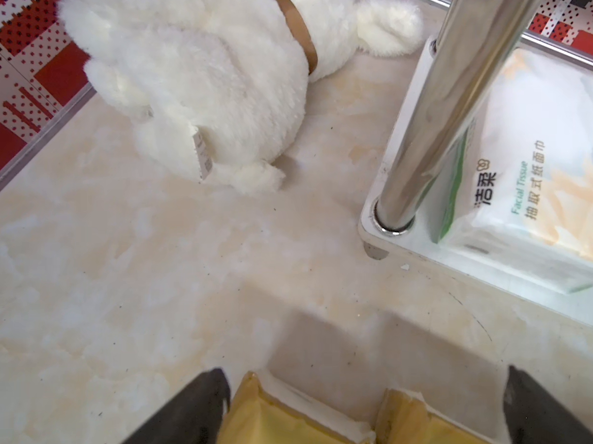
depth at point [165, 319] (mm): 268
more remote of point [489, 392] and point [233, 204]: point [233, 204]
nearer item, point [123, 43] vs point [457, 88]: point [457, 88]
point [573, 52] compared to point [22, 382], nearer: point [22, 382]
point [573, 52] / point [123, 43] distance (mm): 520
